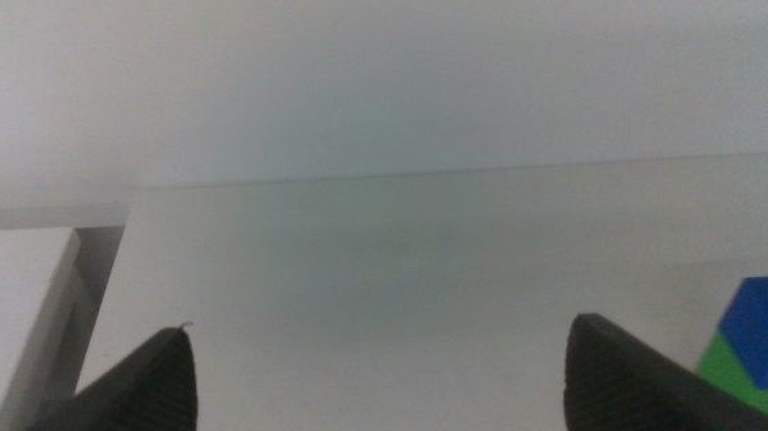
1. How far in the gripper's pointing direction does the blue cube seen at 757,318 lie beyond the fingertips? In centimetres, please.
22.4
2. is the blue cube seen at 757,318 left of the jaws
Nope.
